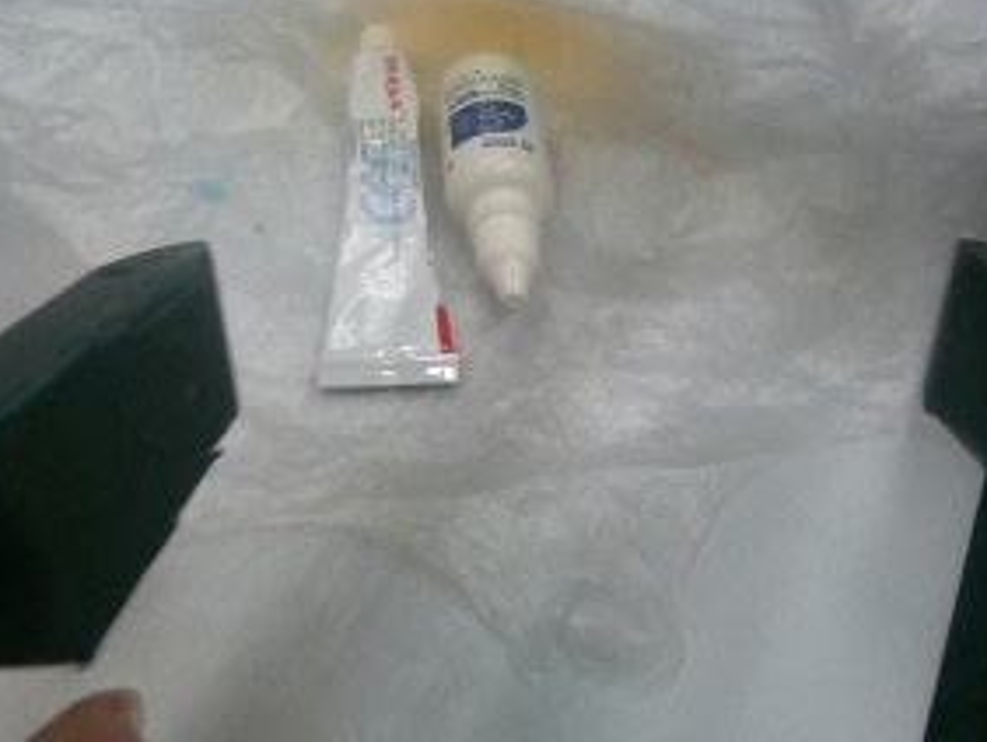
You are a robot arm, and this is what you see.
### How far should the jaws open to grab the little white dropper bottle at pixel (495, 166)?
About 2.9 centimetres, judging by the image.

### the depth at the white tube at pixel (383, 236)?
Looks like 20.8 centimetres.

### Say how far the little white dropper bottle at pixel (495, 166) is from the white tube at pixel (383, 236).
About 3.6 centimetres apart.

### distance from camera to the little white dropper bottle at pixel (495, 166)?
Looks like 20.4 centimetres.

